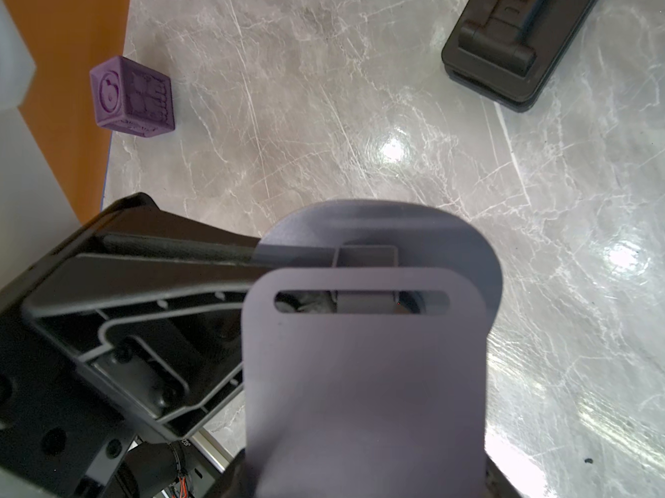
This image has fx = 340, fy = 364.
Q1. You're trying to reach the flat black holder at <517, 39>. Move left or right? Tell me briefly.
A1. I'm going with right.

Q2. Along the approach direction, how far must the gripper still advance to reach the flat black holder at <517, 39>? Roughly is fine. Tell me briefly.
A2. About 18 centimetres.

Q3. In the camera's picture, would you move the gripper up or down to point at the flat black holder at <517, 39>? Answer in a sentence.
A3. Go up to aim at the flat black holder at <517, 39>.

